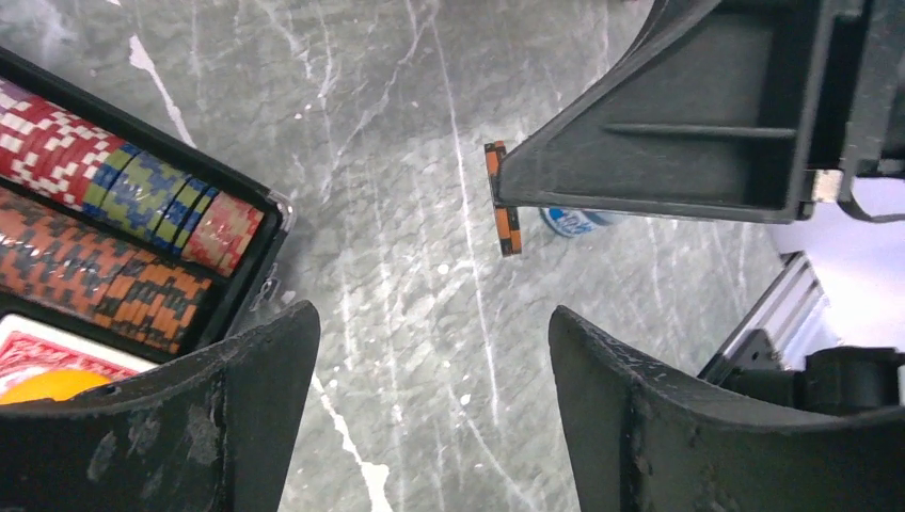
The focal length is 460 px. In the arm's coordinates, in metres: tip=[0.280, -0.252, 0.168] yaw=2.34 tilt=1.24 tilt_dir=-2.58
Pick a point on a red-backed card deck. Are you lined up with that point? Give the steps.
Red-backed card deck: pixel (42, 349)
Going straight down, the gripper lands at: (305, 351)
Error right in the image ~ -0.119 m
Error up in the image ~ -0.009 m
Image right, in the arm's axes = (cos(yaw), sin(yaw)) = (cos(2.34), sin(2.34)) = (-0.696, 0.718)
Image up, in the arm's axes = (-sin(yaw), cos(yaw)) = (-0.718, -0.696)
Move = error right * image right + error up * image up = -0.119 * (-0.696, 0.718) + (-0.009) * (-0.718, -0.696) = (0.089, -0.079) m
New position = tip + move = (0.280, -0.252) + (0.089, -0.079) = (0.369, -0.331) m
Length of the move = sqrt(0.089**2 + (-0.079)**2) = 0.119 m
Lined up (within 0.02 m)? 0.119 >= 0.02, so no
